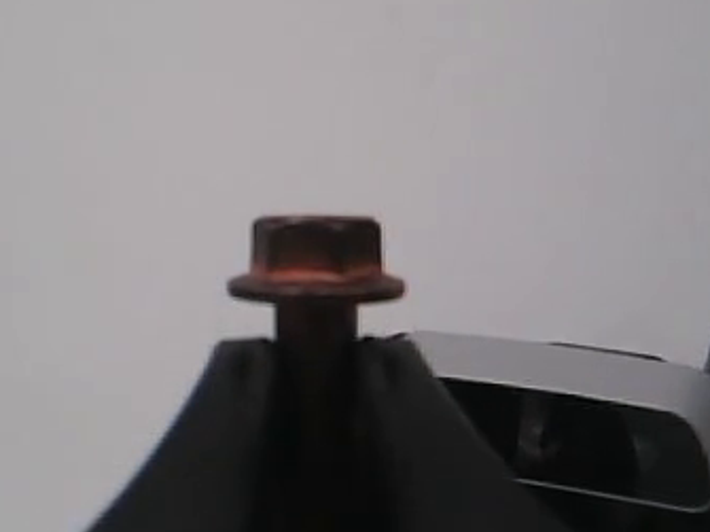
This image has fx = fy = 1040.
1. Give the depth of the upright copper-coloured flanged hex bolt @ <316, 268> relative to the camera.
0.110 metres
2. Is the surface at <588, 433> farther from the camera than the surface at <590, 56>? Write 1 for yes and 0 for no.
0
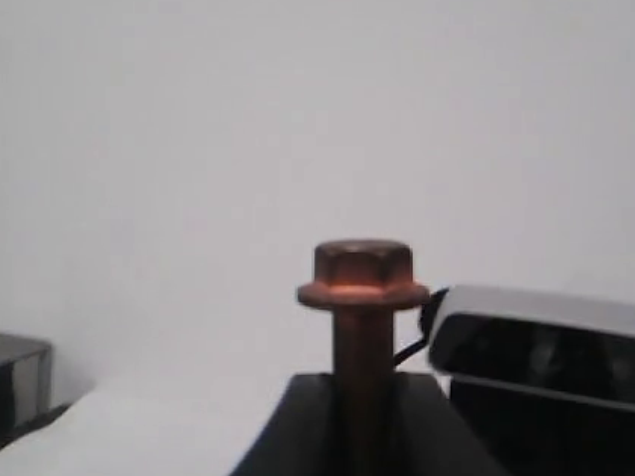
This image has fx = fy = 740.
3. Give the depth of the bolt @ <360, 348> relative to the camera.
0.107 metres
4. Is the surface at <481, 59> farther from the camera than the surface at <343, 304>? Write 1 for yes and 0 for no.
1
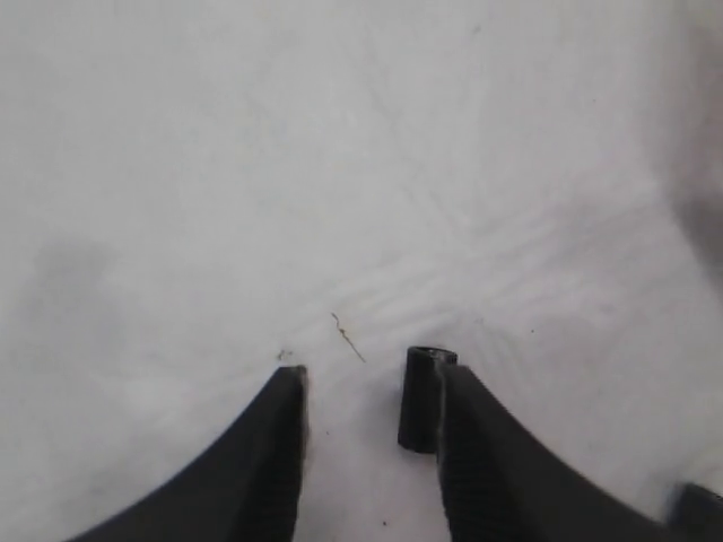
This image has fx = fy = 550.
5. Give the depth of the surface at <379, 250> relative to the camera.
0.202 metres
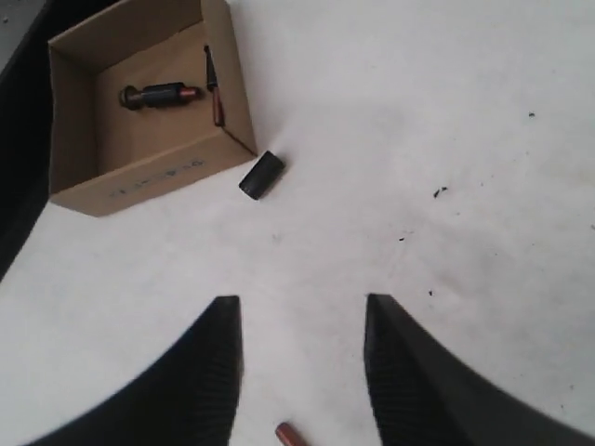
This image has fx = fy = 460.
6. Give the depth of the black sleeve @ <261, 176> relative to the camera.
0.312 metres
